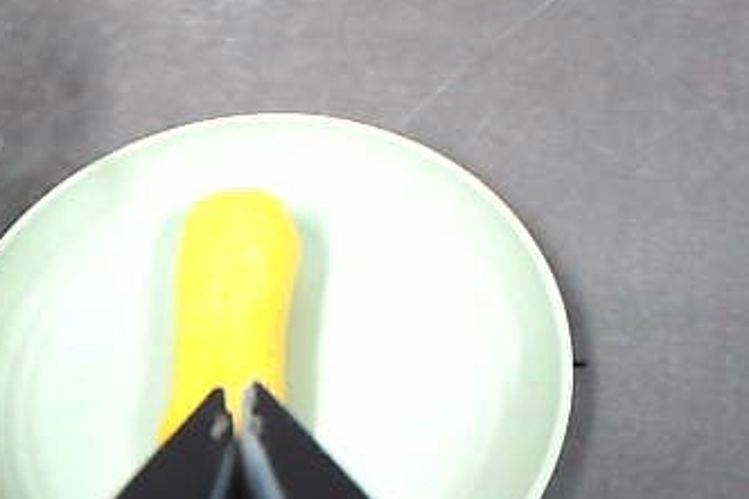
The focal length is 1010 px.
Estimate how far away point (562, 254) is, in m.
0.355
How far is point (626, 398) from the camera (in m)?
0.318
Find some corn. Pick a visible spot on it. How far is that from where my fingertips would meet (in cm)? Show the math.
Where the fingertips would meet: at (238, 411), depth ≈ 13.4 cm
Corn: at (233, 299), depth ≈ 31.5 cm
Forward = object depth - fingertip depth = 31.5 - 13.4 = 18.1 cm
Right of the fingertips ≈ -0.2 cm
Down from the fingertips ≈ 0.0 cm
Distance = √(forward² + right² + down²) = √(18.1² + (-0.2)² + 0.0²) = 18.1 cm
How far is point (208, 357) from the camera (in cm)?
30.4
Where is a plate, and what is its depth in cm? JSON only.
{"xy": [445, 333], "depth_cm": 33.4}
